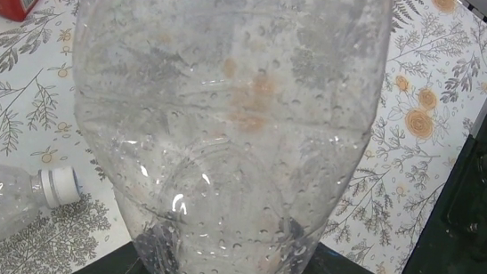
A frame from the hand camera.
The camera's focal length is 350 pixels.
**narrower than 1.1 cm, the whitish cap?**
nope

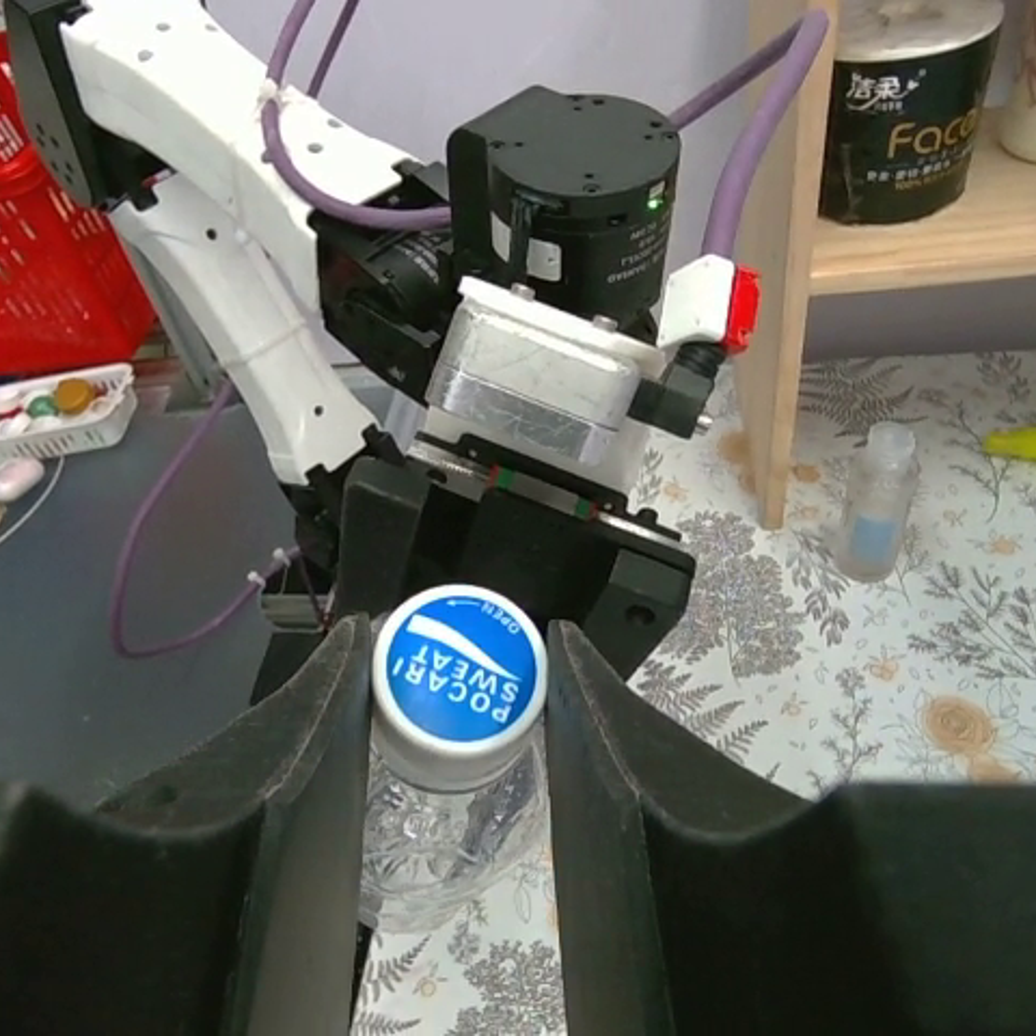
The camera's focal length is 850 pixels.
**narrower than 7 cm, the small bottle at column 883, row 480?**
yep

